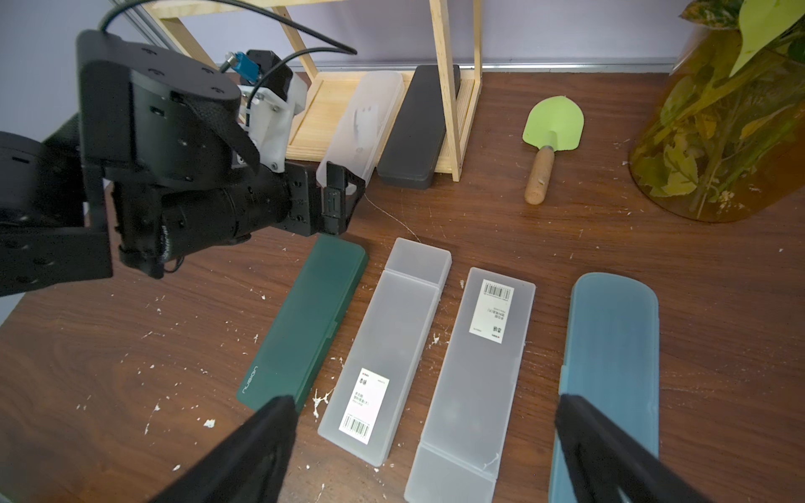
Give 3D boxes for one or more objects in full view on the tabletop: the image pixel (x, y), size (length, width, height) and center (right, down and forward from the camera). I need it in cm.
green trowel: [554, 123]; [17.1, 7.1, 2.3]; [19.2, -12.7, 37.1] cm

